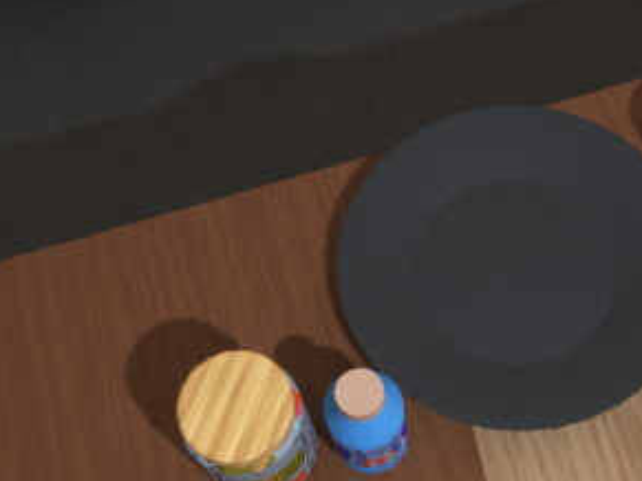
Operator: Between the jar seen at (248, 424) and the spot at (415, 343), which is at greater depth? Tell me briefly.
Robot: The spot at (415, 343), I'd say.
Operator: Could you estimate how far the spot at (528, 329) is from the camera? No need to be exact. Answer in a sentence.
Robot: The depth is 72 cm.
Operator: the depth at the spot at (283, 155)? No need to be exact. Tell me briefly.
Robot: Looks like 174 cm.
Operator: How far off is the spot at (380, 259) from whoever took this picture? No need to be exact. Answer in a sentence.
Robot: The spot at (380, 259) sits about 75 cm away.
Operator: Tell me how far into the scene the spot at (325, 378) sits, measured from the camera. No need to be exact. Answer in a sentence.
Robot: The depth is 73 cm.
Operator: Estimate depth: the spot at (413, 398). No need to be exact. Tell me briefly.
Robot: Looks like 69 cm.
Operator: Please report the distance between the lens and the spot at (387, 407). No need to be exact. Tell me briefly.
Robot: Roughly 63 cm from the viewpoint.
